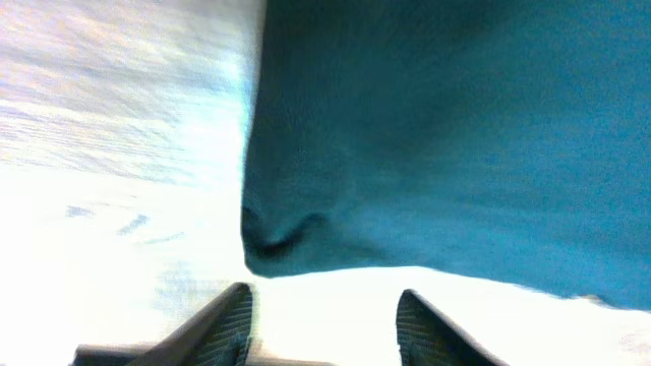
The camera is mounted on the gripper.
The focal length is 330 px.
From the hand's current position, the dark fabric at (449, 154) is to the right.
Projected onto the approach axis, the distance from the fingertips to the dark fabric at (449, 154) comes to 0.077 m.
